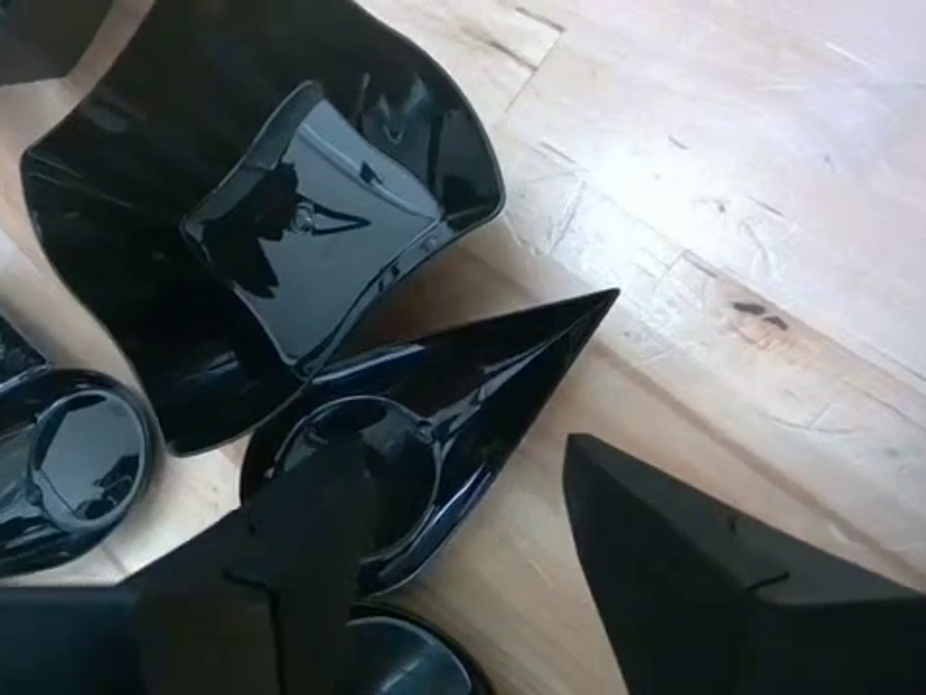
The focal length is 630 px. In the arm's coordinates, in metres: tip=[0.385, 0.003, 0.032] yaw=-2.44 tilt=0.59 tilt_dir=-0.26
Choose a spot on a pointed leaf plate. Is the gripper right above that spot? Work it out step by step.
Pointed leaf plate: pixel (425, 435)
Spot straight below the gripper: (496, 448)
Error right in the image ≈ -0.014 m
Error up in the image ≈ 0.003 m
Image right, in the arm's axes = (cos(yaw), sin(yaw)) = (cos(-2.44), sin(-2.44)) = (-0.764, -0.645)
Image up, in the arm's axes = (-sin(yaw), cos(yaw)) = (0.645, -0.764)
Move = error right × image right + error up × image up = -0.014 × (-0.764, -0.645) + 0.003 × (0.645, -0.764) = (0.013, 0.007) m
New position = tip + move = (0.385, 0.003) + (0.013, 0.007) = (0.398, 0.010) m
Length of the move = √(0.013² + 0.007²) = 0.015 m
Lined up (within 0.02 m)? 0.015 < 0.02, so yes
